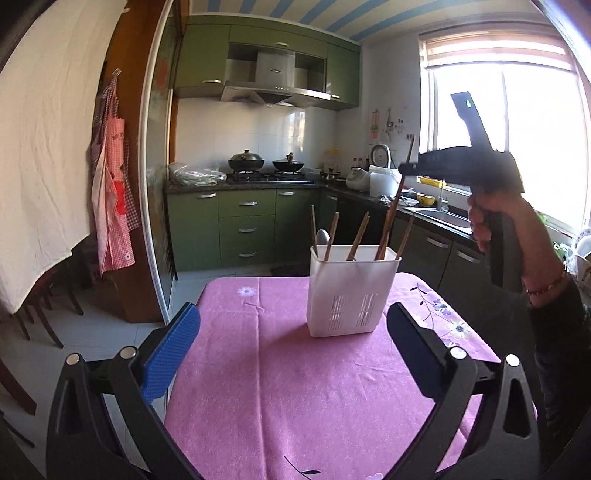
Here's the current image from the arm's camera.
> Depth of point <467, 342> from the viewer?
~0.334m.
> nearer the camera? point <434, 159> or point <200, 216>
Point <434, 159>.
> Is point <256, 387> in front of point <360, 131>, as seen from the camera?
Yes.
> Which is the more distant of point <416, 167> and point <482, 247>?
Point <416, 167>.
